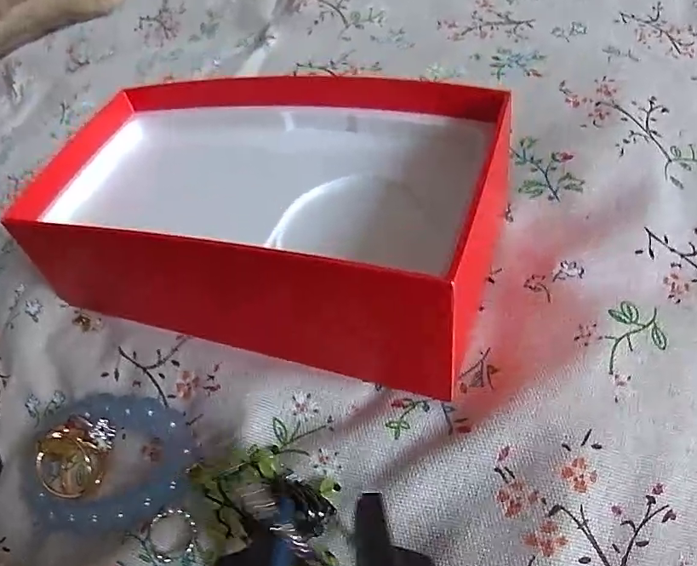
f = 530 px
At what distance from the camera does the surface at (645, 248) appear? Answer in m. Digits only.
0.18
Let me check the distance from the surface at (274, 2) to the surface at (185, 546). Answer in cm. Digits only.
37
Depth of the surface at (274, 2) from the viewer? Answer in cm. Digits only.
36
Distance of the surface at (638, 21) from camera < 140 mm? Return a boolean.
False
